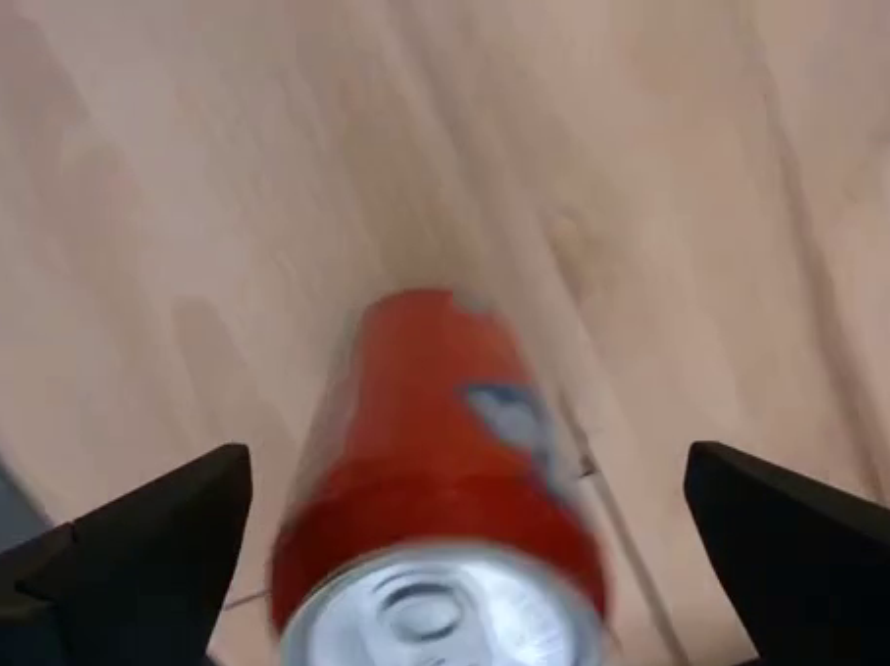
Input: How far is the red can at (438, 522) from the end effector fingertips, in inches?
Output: Around 0.8 inches, I'd say.
